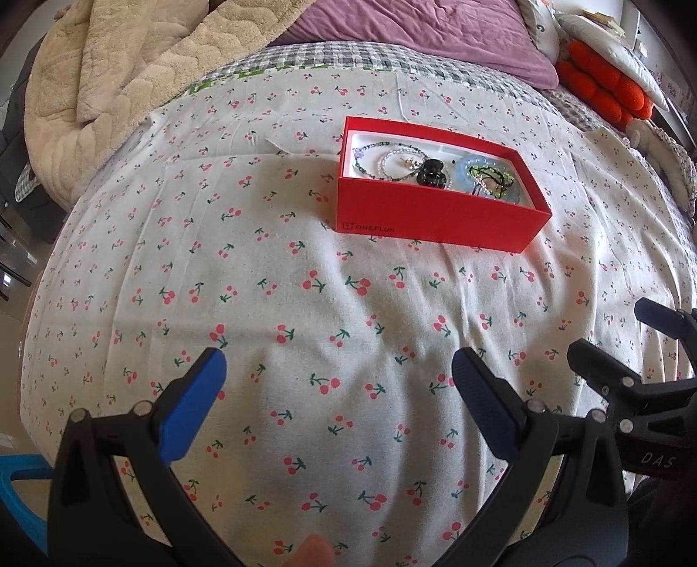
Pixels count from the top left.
- the spot at <312, 126> distance from viewpoint: 265 millimetres
- the spot at <549, 262> minus the spot at <408, 438> depth: 56 millimetres
- more distant of the spot at <434, 420> / the spot at <351, 234>: the spot at <351, 234>
- the spot at <262, 349> depth: 164 millimetres
- camera-to-spot at <176, 466> distance: 122 millimetres
- spatial distance the spot at <312, 126> to the spot at <176, 466>: 337 millimetres
- distance the spot at <408, 438> to the spot at <351, 234>: 157 millimetres
